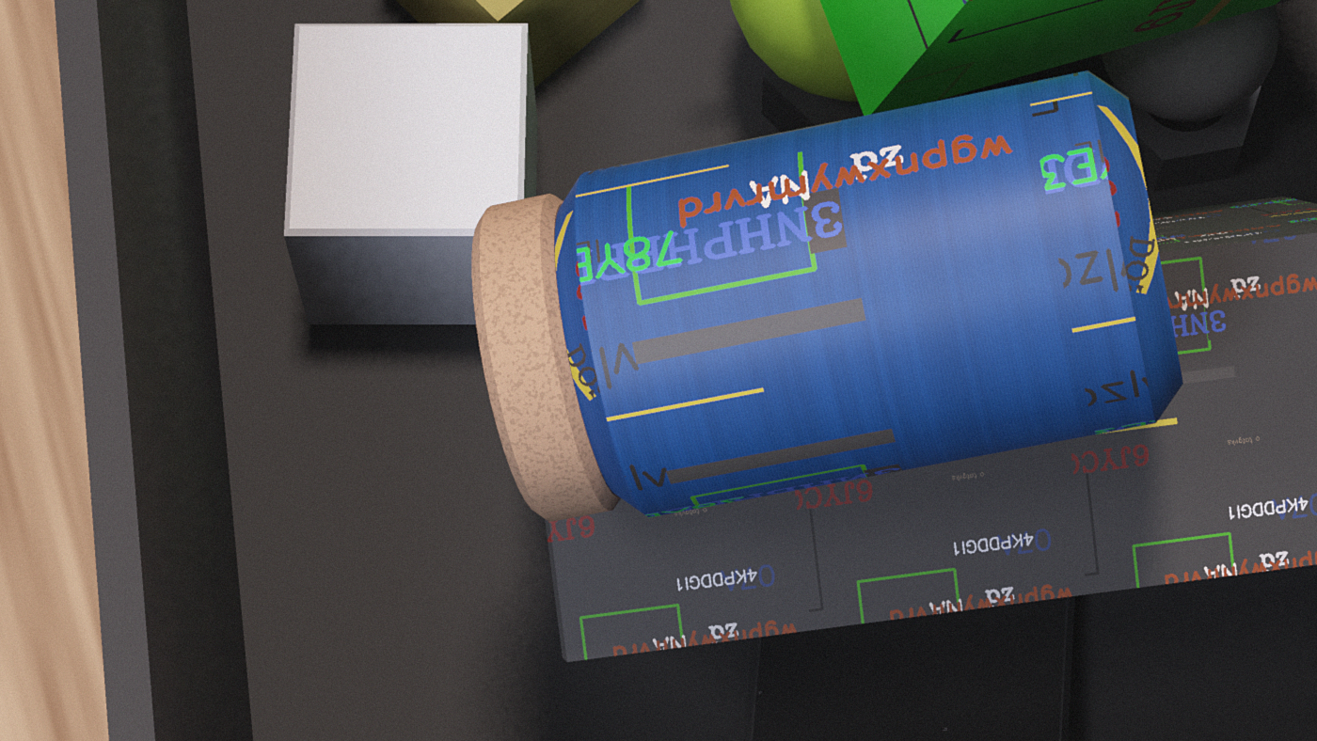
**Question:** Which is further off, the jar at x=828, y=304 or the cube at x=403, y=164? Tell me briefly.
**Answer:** the cube

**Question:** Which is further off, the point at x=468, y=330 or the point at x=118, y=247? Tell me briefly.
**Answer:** the point at x=468, y=330

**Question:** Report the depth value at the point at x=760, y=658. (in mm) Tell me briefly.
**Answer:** Maybe 734 millimeters.

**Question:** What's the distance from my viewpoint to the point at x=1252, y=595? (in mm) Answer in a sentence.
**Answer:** That's 750 millimeters.

